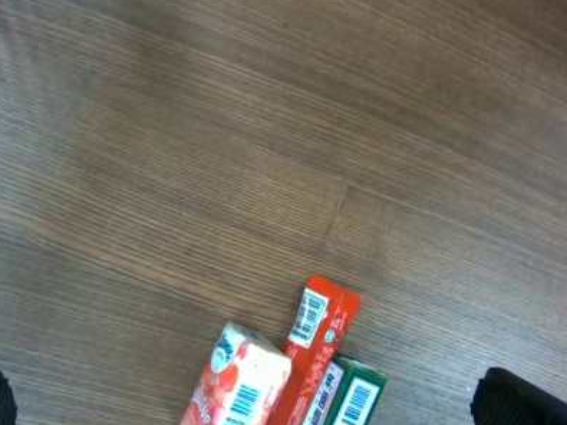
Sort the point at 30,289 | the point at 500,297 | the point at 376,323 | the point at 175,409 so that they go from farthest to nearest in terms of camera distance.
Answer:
the point at 500,297, the point at 376,323, the point at 175,409, the point at 30,289

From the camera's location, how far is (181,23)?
27.0 cm

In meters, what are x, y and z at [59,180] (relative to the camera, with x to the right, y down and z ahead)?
(-0.124, -0.018, 0.249)

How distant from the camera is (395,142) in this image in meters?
0.31

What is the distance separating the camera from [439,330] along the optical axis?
0.31 metres

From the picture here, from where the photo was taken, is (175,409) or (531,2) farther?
(531,2)

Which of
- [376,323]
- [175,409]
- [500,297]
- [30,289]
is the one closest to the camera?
[30,289]

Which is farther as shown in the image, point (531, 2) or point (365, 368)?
point (531, 2)

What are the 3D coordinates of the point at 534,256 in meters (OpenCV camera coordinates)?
(0.174, 0.031, 0.337)

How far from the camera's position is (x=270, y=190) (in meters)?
0.28

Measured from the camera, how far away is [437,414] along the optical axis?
0.31 m

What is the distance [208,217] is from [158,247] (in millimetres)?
34

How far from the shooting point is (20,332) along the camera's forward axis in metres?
0.24

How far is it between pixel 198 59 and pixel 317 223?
0.12 m

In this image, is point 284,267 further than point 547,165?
No

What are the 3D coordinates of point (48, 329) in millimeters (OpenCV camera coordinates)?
(-130, 65, 245)

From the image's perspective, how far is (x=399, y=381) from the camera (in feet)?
1.00

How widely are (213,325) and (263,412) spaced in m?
0.06

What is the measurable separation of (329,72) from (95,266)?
0.597ft

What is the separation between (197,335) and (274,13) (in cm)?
19.8

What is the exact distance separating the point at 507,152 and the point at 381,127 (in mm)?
96

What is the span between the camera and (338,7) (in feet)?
0.98

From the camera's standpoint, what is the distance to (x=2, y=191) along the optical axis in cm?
24.0
